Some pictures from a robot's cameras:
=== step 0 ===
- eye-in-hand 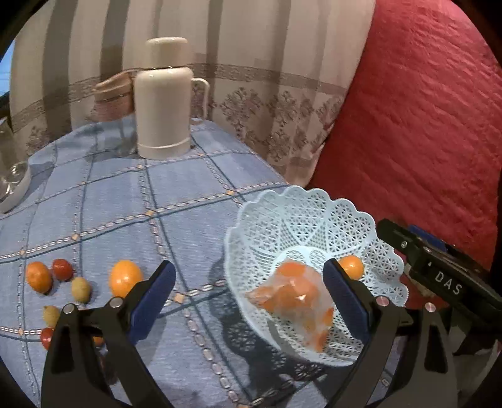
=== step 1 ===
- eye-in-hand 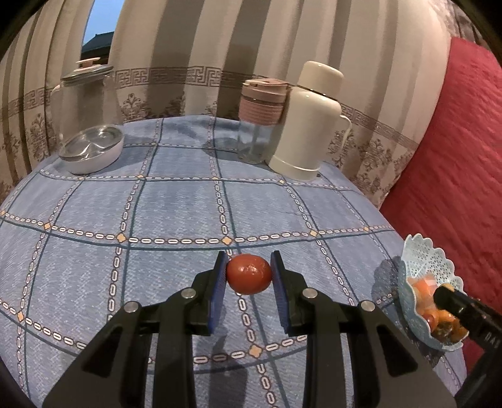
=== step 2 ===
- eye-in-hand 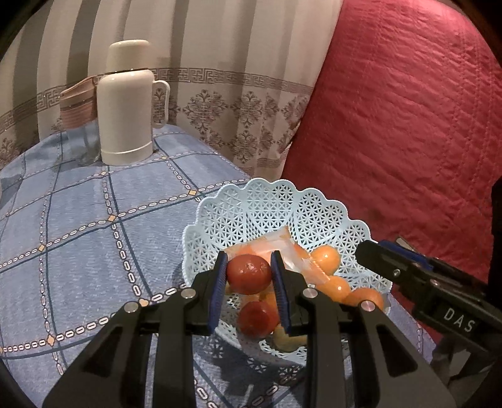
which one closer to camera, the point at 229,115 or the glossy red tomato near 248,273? the glossy red tomato near 248,273
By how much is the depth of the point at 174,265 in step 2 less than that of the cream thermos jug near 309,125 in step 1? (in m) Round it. 0.14 metres
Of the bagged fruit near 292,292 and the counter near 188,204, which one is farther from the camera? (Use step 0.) the counter
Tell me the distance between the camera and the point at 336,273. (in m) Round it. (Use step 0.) 0.09 metres
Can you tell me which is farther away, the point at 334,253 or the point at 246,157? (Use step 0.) the point at 246,157
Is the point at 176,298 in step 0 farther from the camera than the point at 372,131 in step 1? no
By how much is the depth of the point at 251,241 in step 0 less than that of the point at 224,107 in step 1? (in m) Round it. 0.28 metres
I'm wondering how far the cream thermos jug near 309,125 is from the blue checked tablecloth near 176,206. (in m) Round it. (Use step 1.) 0.27 metres
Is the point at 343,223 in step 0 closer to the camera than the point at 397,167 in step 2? yes
